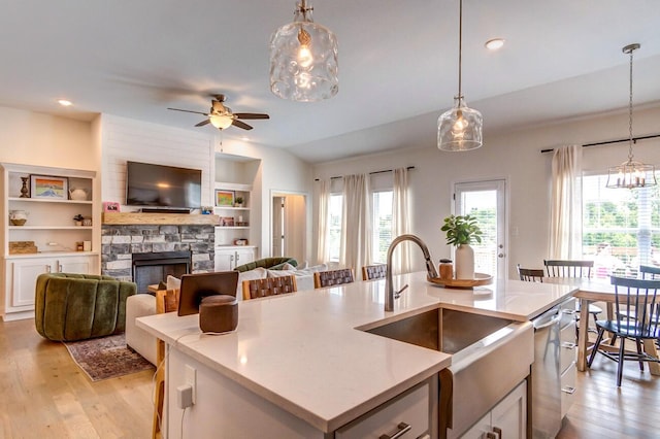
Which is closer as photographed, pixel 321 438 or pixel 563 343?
pixel 321 438

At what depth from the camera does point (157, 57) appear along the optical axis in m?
3.58

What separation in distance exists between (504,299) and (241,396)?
1.62 metres

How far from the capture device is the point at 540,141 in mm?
5078

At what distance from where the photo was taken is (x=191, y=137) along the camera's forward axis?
639cm

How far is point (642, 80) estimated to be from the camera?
3822 mm

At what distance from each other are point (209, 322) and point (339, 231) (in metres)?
6.61

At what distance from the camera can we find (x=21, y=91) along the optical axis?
452 centimetres

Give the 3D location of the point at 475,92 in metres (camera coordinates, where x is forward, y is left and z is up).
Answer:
(4.43, -1.83, 1.60)

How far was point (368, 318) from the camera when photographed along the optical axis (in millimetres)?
1567

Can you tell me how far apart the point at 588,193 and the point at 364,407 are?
5.18m

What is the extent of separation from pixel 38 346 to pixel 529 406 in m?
4.71

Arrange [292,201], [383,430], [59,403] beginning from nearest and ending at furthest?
[383,430], [59,403], [292,201]

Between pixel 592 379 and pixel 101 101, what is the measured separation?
6529 mm

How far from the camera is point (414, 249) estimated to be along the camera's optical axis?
6.53m

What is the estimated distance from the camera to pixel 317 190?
8328mm

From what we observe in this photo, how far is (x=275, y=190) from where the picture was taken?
775 centimetres

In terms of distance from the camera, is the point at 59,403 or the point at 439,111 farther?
the point at 439,111

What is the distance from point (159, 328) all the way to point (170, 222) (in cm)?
499

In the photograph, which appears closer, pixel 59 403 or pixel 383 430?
pixel 383 430

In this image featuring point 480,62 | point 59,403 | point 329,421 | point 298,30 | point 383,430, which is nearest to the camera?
point 329,421

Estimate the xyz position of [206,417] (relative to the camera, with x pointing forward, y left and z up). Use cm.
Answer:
(117, 41, -66)

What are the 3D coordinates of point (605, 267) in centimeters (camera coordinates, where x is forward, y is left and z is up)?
(454, -355, -62)
